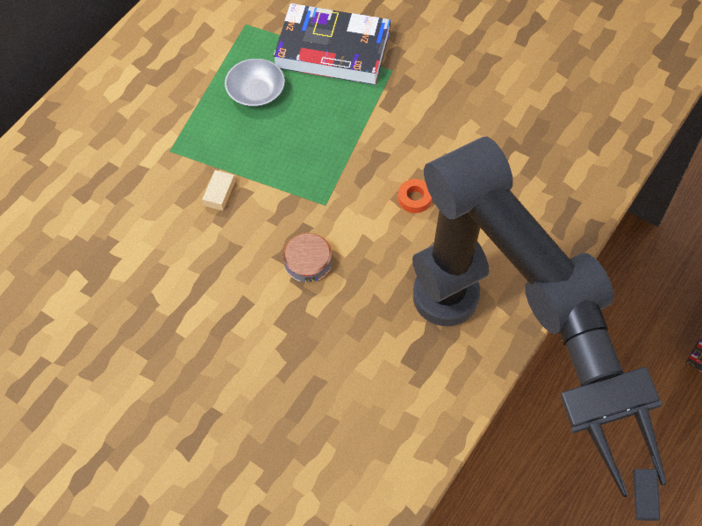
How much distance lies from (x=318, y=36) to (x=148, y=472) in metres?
0.911

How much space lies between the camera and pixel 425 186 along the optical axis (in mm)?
1932

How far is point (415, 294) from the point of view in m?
1.810

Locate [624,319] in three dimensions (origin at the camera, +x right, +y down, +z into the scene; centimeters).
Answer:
(72.8, 15.1, 282.2)

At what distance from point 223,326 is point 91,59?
0.660m

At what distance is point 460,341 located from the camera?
5.913 feet

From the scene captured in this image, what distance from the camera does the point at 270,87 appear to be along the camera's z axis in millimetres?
2064

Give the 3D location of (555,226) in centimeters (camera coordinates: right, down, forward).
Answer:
(37.0, -6.6, 191.1)

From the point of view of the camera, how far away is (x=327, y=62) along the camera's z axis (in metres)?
2.052

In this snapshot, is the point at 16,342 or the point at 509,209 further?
the point at 16,342

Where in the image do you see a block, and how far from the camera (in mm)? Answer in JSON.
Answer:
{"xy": [646, 494], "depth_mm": 1420}

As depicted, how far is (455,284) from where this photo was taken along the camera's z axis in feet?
5.603

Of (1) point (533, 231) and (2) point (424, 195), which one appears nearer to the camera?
(1) point (533, 231)

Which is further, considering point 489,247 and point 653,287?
point 653,287

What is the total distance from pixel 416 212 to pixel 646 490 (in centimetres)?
69.9

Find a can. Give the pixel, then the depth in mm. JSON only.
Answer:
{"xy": [307, 257], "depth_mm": 1844}

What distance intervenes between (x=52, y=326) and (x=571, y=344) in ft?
2.910

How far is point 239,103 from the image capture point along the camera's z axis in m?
2.023

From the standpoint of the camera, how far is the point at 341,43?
6.808ft
